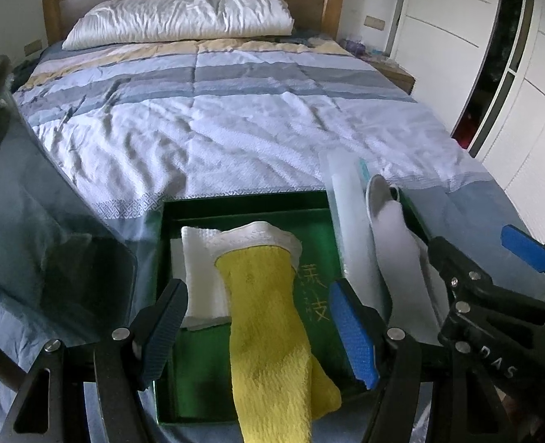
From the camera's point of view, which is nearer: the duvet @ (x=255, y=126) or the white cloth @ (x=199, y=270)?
white cloth
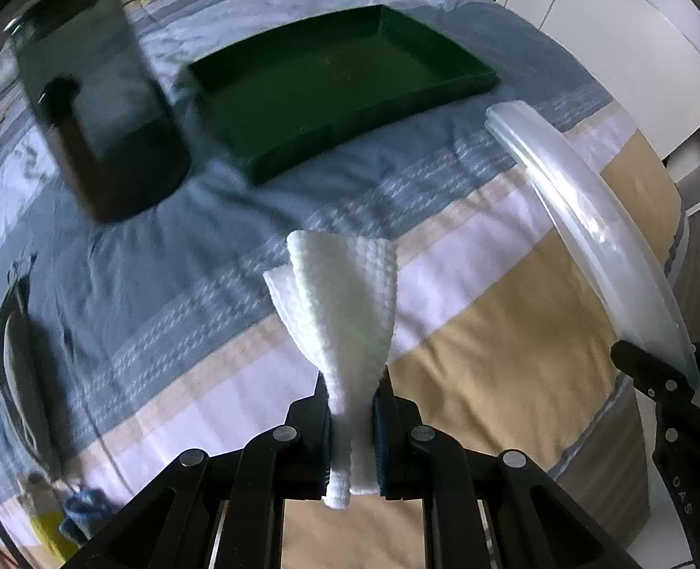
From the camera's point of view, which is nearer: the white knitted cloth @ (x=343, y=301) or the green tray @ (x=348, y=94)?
white knitted cloth
